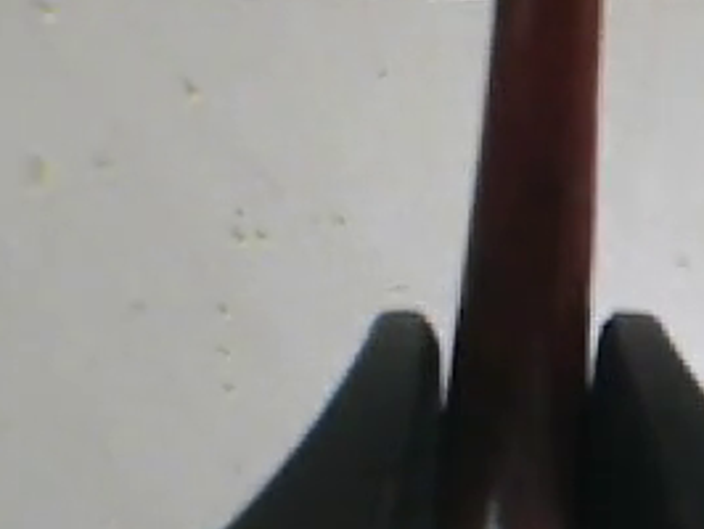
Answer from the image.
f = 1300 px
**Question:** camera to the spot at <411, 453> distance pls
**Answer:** Around 9.4 cm.

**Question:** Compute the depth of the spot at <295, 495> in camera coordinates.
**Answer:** Around 8.9 cm.

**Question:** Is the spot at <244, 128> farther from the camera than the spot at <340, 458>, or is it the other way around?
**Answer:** The spot at <244, 128>.

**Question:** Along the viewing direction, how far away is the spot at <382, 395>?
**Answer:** Around 10.1 cm.

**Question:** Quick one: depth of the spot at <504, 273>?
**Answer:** Around 10.3 cm.

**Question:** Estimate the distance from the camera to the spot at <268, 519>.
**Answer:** Around 8.7 cm.

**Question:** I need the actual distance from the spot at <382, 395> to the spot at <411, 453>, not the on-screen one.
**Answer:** Around 0.8 cm.

